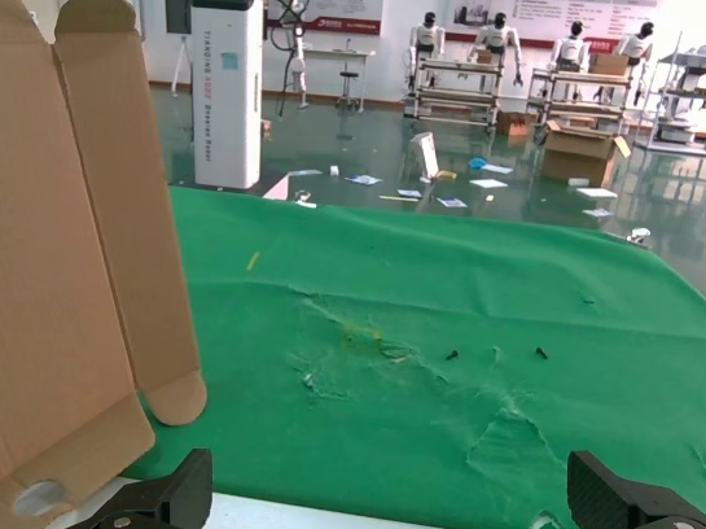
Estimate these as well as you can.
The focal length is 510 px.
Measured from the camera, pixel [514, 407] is 0.409 m away.
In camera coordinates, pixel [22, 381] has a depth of 0.290 m.
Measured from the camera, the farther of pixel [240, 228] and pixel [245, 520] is pixel [240, 228].
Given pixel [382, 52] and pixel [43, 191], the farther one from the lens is pixel [382, 52].
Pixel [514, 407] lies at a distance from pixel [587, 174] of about 4.245 m.
